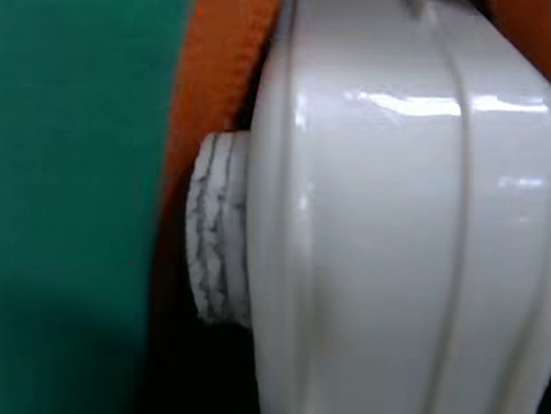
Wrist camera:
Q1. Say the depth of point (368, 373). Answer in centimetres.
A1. Its depth is about 5.3 cm.

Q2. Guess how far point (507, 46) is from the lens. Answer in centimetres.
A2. About 6.3 cm.

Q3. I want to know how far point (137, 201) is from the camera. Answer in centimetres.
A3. 5.7 cm from the camera.

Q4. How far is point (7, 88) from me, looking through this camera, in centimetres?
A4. Close to 5.7 cm.

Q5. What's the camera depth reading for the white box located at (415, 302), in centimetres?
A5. Around 5.1 cm.

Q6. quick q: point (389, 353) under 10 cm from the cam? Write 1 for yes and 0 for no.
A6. 1

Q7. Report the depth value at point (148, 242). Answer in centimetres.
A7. About 5.8 cm.

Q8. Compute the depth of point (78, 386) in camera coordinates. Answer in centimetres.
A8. That's 6.0 cm.

